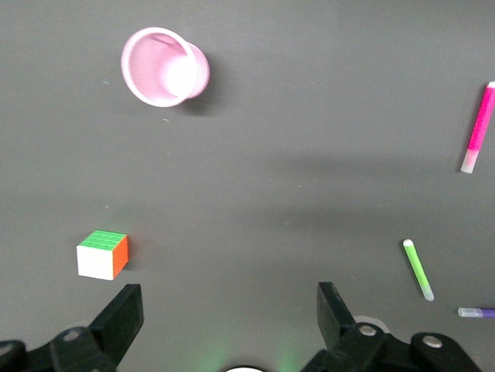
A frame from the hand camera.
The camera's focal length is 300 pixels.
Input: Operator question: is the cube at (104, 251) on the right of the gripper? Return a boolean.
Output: false
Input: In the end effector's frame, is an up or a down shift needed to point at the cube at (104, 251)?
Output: down
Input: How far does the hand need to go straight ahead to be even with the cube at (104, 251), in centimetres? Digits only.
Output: 33.7
